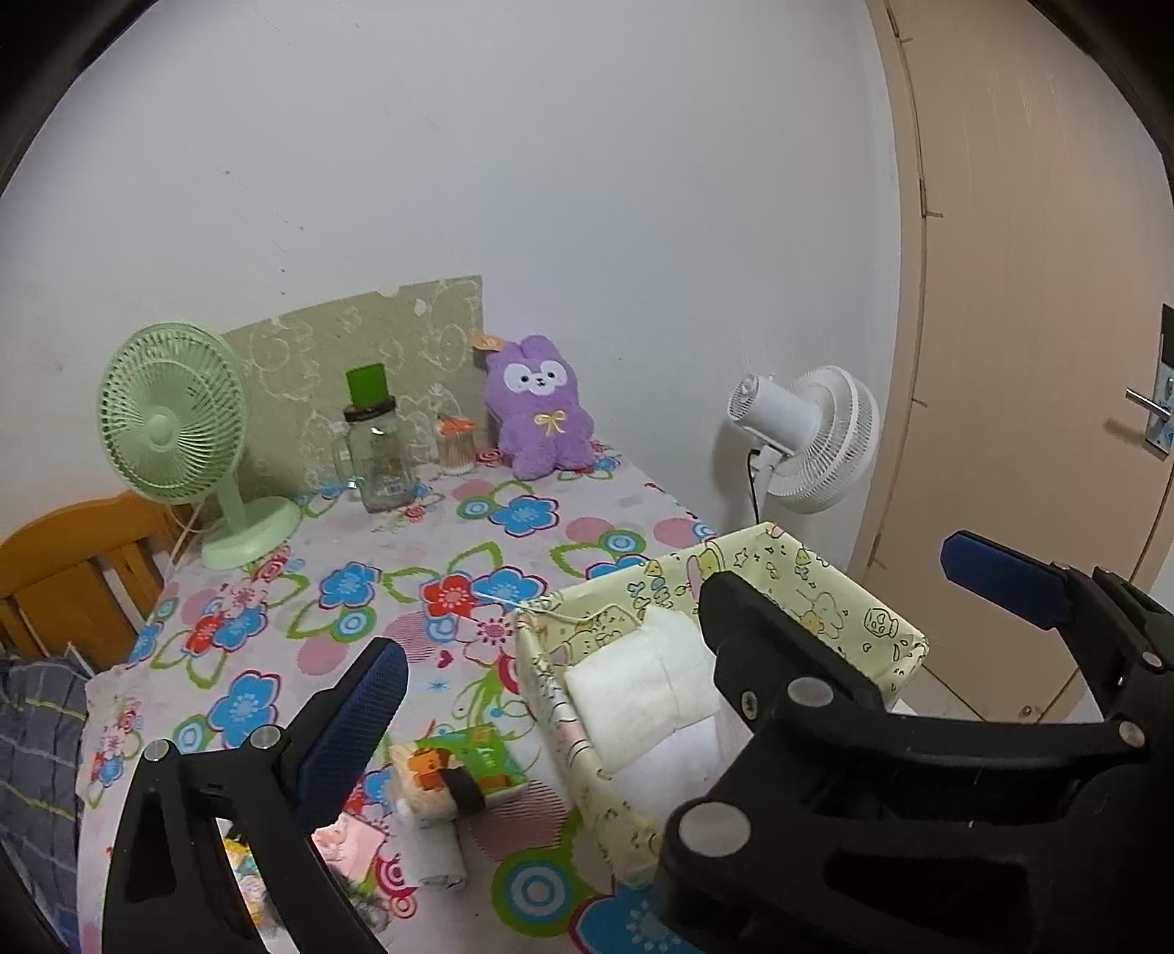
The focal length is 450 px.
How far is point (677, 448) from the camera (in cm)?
88.9
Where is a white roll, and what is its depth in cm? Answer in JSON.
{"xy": [436, 856], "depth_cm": 18.5}
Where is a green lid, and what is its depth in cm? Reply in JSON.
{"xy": [367, 387], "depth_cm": 49.5}
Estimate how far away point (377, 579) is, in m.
0.433
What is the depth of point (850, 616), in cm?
24.8
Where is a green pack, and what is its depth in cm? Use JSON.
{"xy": [477, 760], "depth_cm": 23.3}
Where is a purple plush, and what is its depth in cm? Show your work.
Location: (539, 408)
Edge pixels: (494, 417), (579, 397)
Size in the image = sqrt((579 - 494)^2 + (417 - 397)^2) = 87 px
Physical size ≈ 12.5 cm
Distance = focal length * physical size / size in the image = 450 * 12.5 / 87 = 64.7 cm
